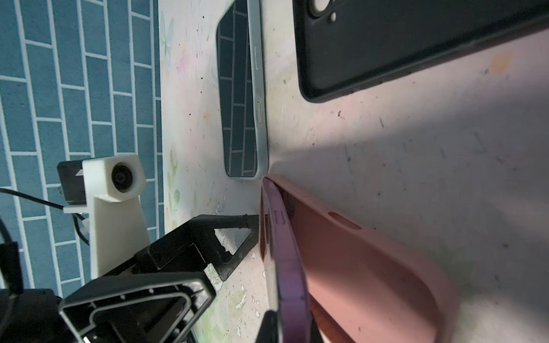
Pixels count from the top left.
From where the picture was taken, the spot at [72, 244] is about fifty-six centimetres away.
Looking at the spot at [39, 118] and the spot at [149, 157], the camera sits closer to the spot at [39, 118].
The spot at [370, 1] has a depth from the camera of twelve centimetres.
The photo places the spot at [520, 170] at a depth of eight centimetres.
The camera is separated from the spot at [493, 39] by eight centimetres.
